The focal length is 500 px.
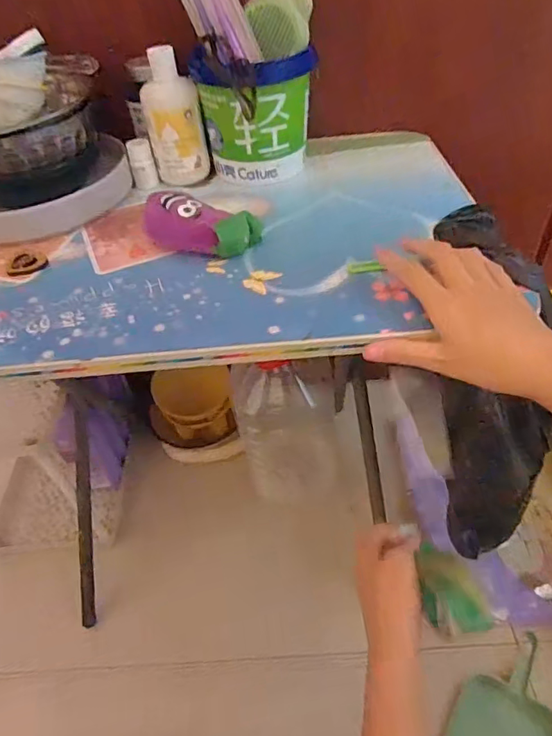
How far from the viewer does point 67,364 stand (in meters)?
0.392

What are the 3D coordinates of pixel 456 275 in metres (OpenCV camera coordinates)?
(0.136, -0.069, 0.377)

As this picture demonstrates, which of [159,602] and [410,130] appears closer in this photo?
[410,130]

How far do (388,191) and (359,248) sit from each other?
0.094 m

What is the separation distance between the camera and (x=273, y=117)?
1.743 ft

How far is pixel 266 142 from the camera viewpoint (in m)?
0.552

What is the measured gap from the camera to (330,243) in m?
0.508

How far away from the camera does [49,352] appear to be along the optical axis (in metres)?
0.398

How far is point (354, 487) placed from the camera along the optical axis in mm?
882

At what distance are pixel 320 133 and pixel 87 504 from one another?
61.0cm

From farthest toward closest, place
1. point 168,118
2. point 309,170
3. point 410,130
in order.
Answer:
point 410,130 → point 309,170 → point 168,118

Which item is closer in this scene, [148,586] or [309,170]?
[309,170]

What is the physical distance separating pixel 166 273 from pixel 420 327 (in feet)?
0.776

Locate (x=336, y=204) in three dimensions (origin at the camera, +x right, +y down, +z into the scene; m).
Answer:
(0.065, -0.175, 0.537)

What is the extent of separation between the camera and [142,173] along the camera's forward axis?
595mm

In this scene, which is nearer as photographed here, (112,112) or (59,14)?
(59,14)

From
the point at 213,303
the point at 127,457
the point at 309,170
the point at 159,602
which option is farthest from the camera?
the point at 127,457

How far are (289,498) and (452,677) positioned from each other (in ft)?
1.200

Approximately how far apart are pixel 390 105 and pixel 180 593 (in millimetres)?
807

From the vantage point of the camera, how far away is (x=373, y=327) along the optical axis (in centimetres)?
39.5

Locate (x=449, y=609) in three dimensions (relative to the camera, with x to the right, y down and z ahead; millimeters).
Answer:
(134, 186, 386)

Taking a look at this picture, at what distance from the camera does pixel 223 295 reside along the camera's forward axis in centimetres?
43.4

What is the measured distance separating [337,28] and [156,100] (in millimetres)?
259
